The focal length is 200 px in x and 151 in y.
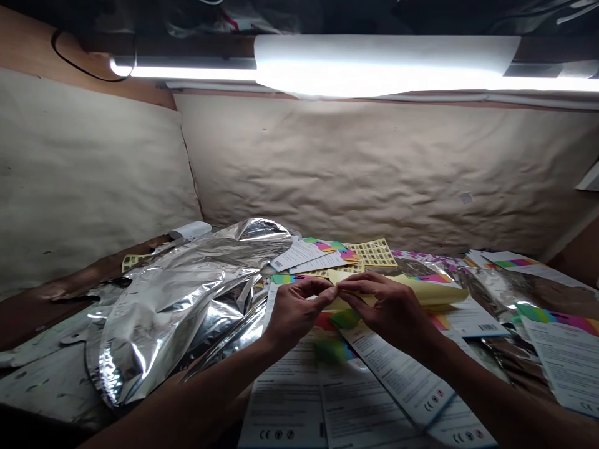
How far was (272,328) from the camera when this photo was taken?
25.2 cm

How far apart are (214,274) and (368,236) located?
19.42 inches

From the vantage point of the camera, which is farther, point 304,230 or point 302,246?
point 304,230

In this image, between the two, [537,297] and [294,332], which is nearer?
[294,332]

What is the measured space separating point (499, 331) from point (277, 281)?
0.47 meters

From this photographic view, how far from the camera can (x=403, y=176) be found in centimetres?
51.8

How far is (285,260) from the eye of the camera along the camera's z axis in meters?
0.55

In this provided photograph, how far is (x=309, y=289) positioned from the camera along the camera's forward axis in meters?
0.30

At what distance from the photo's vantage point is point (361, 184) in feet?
1.87

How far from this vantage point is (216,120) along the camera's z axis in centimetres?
56.8

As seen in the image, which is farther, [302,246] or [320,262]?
[302,246]

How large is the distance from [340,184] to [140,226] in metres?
0.58

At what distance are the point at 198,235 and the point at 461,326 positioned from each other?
0.76 meters

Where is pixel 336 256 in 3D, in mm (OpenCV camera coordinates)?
(112, 127, 571)

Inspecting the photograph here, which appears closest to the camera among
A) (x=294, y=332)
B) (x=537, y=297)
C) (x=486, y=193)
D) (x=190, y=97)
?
(x=294, y=332)

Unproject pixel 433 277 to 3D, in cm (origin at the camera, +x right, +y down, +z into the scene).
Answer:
(36.9, 19.3, 49.8)

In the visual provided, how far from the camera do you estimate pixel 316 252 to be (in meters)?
0.58

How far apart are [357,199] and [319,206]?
126 mm

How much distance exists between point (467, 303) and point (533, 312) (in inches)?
4.44

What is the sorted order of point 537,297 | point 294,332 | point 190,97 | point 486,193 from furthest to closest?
point 190,97, point 486,193, point 537,297, point 294,332

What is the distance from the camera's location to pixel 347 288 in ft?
0.90

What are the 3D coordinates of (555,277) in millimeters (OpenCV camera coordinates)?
(663, 183, 437)

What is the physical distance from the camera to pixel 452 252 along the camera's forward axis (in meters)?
0.62
